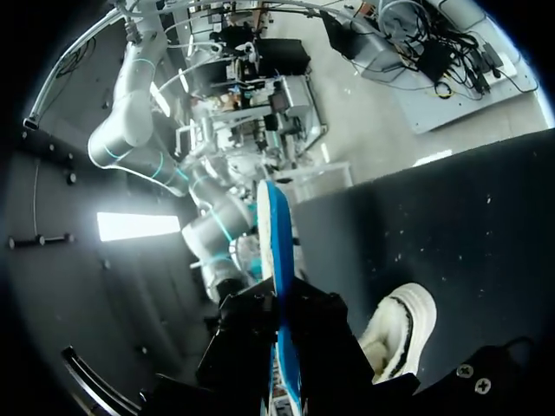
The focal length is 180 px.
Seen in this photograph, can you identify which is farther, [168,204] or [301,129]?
[168,204]

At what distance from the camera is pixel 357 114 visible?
1.153m

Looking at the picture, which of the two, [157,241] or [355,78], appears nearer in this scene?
[355,78]

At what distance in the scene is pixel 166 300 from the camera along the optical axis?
304.0 cm

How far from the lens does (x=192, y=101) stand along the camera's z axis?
4.521 metres

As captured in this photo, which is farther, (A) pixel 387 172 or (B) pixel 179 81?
(B) pixel 179 81

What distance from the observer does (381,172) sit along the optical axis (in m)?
1.120

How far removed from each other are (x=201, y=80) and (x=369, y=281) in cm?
223.9

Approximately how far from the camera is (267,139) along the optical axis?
3.145m

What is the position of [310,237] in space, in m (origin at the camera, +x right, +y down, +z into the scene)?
(0.088, 0.078, 0.594)

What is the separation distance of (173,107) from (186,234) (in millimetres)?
5273

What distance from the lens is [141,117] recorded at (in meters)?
0.279

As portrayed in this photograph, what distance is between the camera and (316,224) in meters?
0.512

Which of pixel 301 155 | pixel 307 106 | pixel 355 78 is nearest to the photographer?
pixel 355 78

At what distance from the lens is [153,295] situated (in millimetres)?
2614

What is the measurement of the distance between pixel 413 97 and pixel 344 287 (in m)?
0.904

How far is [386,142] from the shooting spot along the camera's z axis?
0.977 m

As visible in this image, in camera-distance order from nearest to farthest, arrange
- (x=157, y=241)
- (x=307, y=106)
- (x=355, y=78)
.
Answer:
(x=355, y=78) < (x=307, y=106) < (x=157, y=241)

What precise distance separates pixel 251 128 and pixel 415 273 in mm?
4397

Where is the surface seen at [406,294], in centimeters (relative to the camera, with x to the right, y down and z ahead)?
(14.6, 9.6, 16.6)

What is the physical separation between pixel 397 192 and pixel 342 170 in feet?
4.736

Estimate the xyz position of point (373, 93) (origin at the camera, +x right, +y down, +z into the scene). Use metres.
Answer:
(0.592, -0.791, 0.906)

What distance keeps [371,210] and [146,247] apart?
12.914 feet
